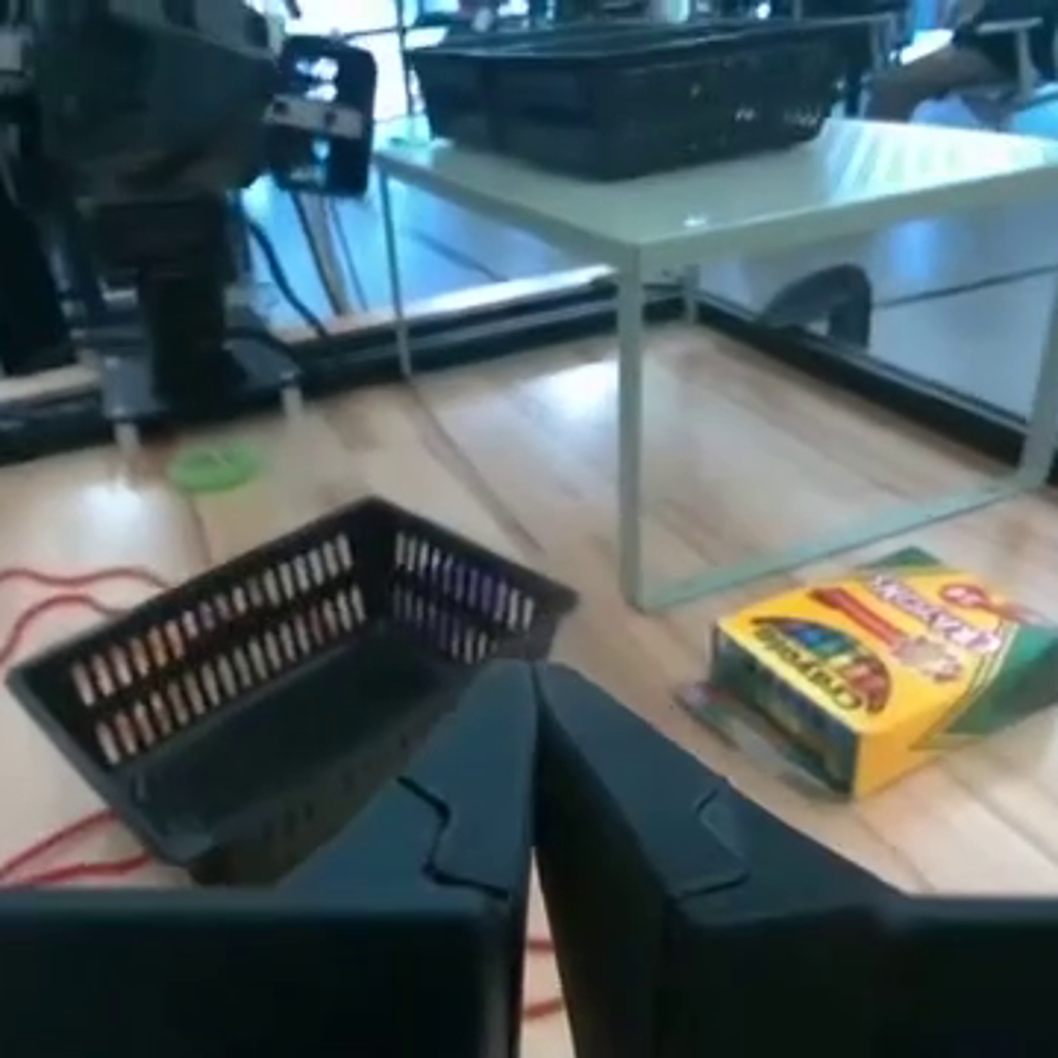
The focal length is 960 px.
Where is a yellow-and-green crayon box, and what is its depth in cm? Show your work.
Position in the image: (889, 659)
Endpoints: (755, 724), (1013, 601)
Apparent size = √((1013 − 755)² + (724 − 601)²) = 286 px
Real size ≈ 10.2 cm
Distance = focal length × real size / apparent size = 960 × 10.2 / 286 = 34.2 cm
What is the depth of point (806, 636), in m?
0.332
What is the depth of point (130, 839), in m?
0.313
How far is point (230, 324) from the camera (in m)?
0.641
